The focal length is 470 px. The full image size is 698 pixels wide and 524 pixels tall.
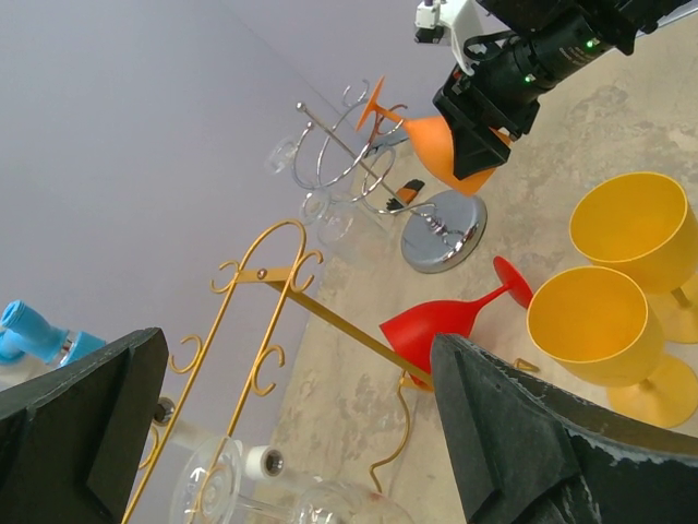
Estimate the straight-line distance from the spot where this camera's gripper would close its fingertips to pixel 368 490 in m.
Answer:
0.258

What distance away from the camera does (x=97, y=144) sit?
26.59 inches

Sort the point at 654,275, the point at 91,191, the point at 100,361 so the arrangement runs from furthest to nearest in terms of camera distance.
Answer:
the point at 91,191, the point at 654,275, the point at 100,361

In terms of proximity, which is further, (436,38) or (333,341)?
(333,341)

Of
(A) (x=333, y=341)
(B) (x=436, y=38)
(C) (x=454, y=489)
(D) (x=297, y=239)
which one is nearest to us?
(B) (x=436, y=38)

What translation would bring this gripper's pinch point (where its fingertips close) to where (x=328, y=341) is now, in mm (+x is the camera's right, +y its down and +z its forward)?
(-19, 112, 666)

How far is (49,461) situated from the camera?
0.082m

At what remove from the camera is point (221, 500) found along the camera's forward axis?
0.868ft

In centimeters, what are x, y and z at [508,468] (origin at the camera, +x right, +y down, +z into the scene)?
(3.1, 4.0, 9.1)

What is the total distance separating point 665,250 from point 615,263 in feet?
0.106

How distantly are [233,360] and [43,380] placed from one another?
2.300 ft

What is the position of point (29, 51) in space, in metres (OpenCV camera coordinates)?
(-0.450, -0.296, 0.631)

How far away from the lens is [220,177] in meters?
0.812

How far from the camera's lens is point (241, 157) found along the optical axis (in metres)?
0.848

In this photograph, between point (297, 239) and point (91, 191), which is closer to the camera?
point (91, 191)

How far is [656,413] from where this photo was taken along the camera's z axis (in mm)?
437

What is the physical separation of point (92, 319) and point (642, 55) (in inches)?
33.31

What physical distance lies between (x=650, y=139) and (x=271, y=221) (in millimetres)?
591

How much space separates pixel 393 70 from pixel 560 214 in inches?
18.30

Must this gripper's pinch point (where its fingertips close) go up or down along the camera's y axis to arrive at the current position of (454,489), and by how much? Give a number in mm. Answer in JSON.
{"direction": "down", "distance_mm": 230}

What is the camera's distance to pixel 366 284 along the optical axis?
0.825m

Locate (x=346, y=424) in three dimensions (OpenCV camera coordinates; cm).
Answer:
(-0.5, 23.8, 68.8)

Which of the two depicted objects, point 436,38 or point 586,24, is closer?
point 586,24

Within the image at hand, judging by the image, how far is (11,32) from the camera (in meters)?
0.617

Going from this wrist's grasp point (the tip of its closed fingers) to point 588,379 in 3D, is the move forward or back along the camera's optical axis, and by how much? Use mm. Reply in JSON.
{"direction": "forward", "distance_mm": 225}

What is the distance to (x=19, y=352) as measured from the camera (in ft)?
1.160

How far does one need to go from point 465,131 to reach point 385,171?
0.476 metres
